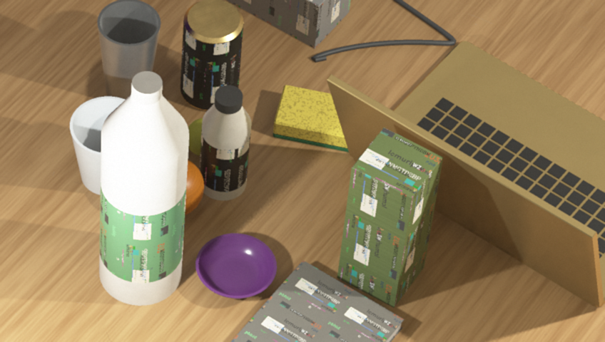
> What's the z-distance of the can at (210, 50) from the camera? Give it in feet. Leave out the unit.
9.6
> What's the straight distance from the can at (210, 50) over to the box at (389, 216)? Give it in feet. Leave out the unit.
1.0
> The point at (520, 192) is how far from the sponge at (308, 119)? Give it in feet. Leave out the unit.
1.2
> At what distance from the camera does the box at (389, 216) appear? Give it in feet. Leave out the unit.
9.0
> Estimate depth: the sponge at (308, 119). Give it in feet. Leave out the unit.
9.8
